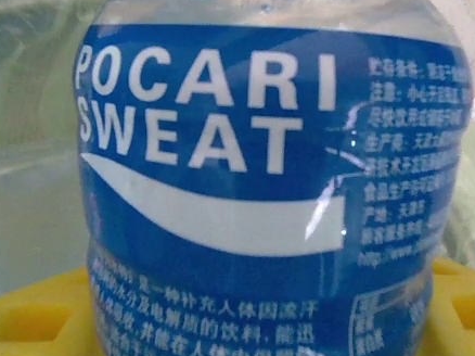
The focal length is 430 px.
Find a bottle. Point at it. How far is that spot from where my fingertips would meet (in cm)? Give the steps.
Where the fingertips would meet: at (260, 276), depth ≈ 9.4 cm
Bottle: at (272, 93), depth ≈ 5.2 cm
Ahead = object depth - fingertip depth = 5.2 - 9.4 = -4.2 cm
Right of the fingertips ≈ 0.1 cm
Down from the fingertips ≈ -3.8 cm
Total distance = √(ahead² + right² + down²) = √((-4.2)² + 0.1² + (-3.8)²) = 5.7 cm
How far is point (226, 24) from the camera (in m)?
0.056
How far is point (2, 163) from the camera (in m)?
0.114
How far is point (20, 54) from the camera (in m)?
0.174
